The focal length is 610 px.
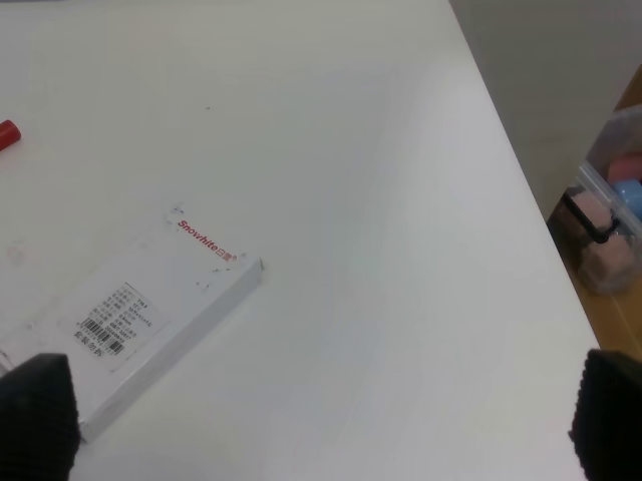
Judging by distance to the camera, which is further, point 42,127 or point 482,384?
point 42,127

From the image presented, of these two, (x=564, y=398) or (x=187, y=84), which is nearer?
(x=564, y=398)

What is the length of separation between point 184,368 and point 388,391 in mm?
123

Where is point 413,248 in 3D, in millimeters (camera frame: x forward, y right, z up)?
(435, 64, -5)

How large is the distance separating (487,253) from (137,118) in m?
0.298

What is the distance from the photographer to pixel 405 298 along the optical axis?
1.338 feet

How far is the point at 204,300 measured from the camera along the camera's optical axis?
371 millimetres

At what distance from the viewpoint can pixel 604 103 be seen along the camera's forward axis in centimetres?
98.5

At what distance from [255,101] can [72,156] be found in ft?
0.505

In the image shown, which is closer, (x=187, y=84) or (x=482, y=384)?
(x=482, y=384)

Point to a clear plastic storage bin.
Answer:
(620, 141)

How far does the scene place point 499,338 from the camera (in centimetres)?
39.2

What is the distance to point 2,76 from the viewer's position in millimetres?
529

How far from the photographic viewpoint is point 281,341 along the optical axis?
0.383 meters

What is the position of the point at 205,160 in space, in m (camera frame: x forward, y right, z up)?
(0.478, -0.092, 0.063)

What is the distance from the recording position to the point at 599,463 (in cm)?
11.5

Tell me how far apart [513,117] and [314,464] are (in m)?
0.775

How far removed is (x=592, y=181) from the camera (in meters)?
1.412
